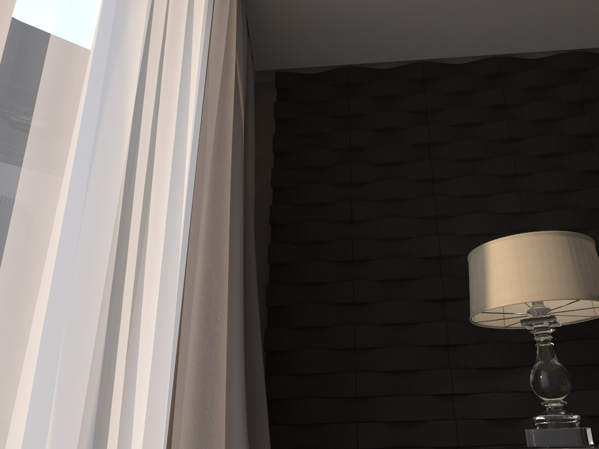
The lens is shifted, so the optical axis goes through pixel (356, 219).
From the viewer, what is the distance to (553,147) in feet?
8.21

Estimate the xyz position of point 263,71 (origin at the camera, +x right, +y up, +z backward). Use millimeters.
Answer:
(-525, 840, -2923)

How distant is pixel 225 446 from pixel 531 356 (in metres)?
1.32

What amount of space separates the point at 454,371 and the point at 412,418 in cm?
26

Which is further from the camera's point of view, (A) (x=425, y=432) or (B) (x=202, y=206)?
(A) (x=425, y=432)

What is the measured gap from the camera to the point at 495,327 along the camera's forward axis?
6.34 ft

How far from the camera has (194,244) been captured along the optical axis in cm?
145

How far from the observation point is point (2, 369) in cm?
51

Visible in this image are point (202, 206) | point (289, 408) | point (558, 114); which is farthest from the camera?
point (558, 114)

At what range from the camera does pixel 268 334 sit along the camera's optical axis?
89.1 inches

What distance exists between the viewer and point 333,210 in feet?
8.14

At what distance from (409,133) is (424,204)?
16.1 inches

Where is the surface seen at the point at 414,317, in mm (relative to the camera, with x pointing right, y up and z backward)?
(255, -428, -2251)

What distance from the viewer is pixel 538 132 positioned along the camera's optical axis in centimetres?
258

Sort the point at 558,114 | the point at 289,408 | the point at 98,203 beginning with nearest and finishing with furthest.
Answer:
the point at 98,203, the point at 289,408, the point at 558,114

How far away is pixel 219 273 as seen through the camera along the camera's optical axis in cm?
157

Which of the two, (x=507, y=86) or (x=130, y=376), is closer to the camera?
(x=130, y=376)

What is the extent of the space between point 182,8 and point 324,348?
4.85ft

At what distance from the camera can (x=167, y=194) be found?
3.84 feet

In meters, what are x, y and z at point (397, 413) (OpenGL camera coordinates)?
(0.17, -0.79, -2.10)

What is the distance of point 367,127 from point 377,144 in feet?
0.37

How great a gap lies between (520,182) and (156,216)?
6.07 ft
